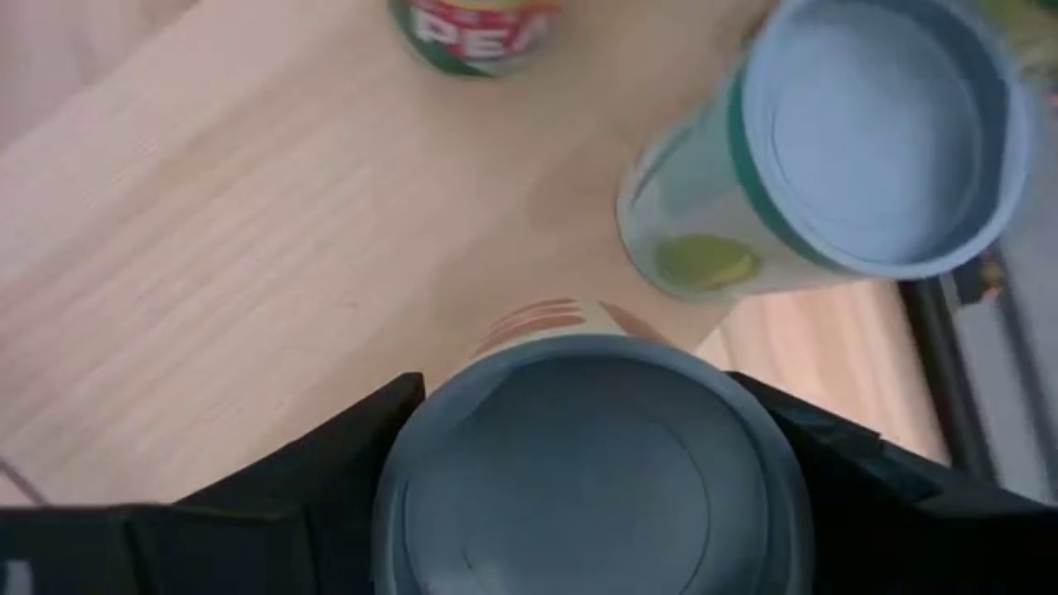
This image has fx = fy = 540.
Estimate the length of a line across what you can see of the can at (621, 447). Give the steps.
Physical size ≈ 6.1 cm
Opposite edges: (392, 447), (791, 447)
Size in pixels = 791 - 392 = 399 px
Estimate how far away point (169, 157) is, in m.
0.167
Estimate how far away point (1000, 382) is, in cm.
37.0
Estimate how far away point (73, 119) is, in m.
0.164
